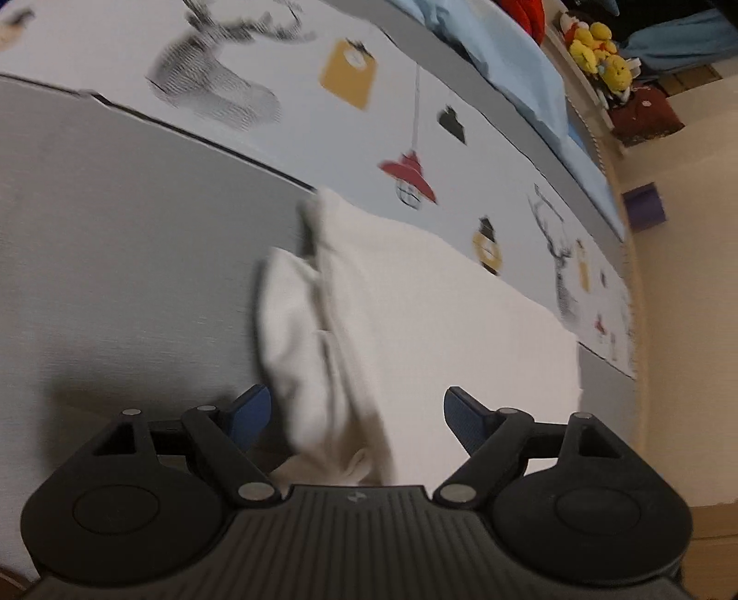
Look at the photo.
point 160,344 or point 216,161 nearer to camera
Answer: point 160,344
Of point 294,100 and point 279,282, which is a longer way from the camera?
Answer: point 294,100
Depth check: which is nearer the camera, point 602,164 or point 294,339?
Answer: point 294,339
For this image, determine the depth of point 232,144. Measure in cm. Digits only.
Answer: 23
